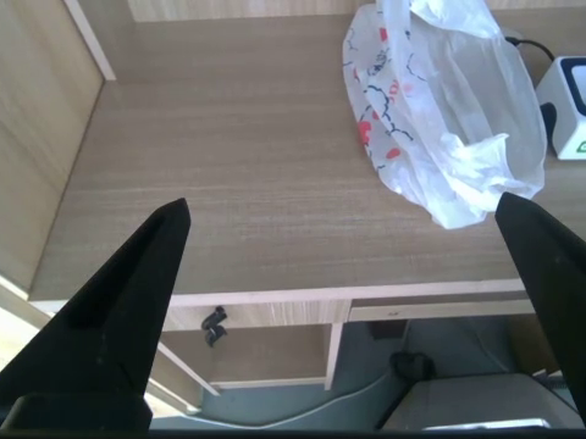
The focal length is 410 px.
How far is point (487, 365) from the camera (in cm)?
101.5
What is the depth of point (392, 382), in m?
1.00
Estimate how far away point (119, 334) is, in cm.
8.3
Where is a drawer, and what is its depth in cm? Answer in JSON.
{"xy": [326, 311], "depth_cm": 47.7}
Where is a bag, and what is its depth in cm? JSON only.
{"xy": [454, 148], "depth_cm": 32.1}
